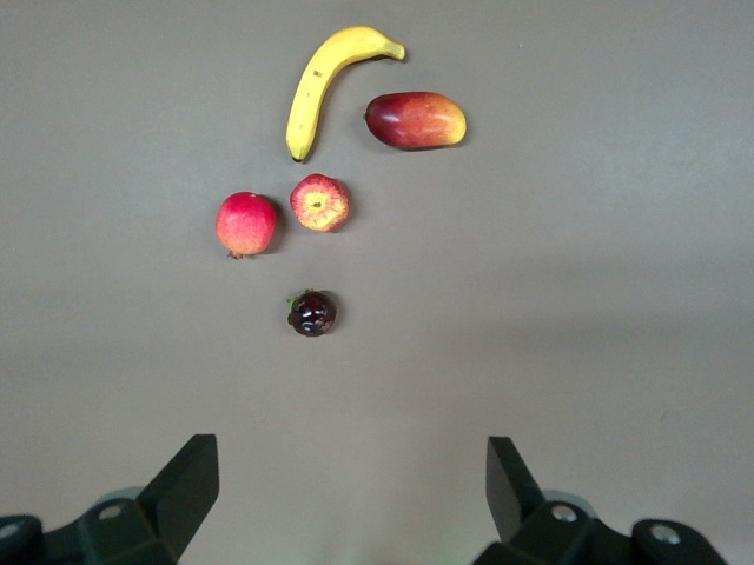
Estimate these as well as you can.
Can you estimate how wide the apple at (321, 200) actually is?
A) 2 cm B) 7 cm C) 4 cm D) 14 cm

B)

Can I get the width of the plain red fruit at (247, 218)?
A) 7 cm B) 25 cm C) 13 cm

A)

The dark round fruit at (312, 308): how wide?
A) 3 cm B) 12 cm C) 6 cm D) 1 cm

C)

